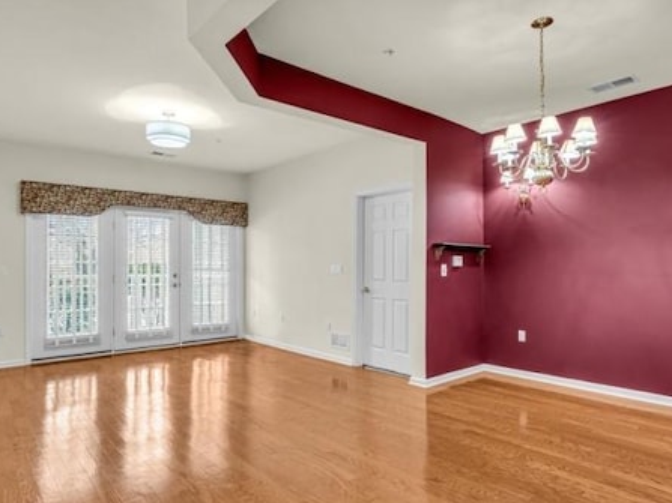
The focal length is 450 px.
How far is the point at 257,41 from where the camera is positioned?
3295mm

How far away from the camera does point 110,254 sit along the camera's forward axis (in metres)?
6.45

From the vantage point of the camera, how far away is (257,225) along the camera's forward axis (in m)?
7.49

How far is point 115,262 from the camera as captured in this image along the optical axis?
647cm

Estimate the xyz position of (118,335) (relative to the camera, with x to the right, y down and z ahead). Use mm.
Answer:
(-3070, 1192, 6480)

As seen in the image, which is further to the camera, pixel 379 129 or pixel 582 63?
pixel 379 129

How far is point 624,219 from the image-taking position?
4315 millimetres

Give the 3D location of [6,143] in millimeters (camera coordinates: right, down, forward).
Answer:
(-4086, -1342, 5790)

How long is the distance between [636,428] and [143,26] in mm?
4613

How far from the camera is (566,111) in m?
4.70

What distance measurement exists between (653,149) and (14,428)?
5.94m

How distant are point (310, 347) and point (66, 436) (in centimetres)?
336

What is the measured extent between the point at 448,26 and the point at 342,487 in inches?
118

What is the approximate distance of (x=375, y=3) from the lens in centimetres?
279

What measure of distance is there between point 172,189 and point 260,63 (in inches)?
155

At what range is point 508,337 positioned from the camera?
5.19 m

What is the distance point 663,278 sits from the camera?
405 cm

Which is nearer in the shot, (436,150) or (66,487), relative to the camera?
(66,487)

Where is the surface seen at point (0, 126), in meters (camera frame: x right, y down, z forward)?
(-3.75, -1.40, 5.23)

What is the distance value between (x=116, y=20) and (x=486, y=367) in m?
4.93

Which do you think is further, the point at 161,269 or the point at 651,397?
the point at 161,269

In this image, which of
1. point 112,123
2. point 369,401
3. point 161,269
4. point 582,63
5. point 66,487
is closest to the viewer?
point 66,487

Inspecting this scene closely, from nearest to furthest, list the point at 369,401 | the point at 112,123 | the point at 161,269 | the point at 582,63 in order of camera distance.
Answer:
the point at 582,63 → the point at 369,401 → the point at 112,123 → the point at 161,269
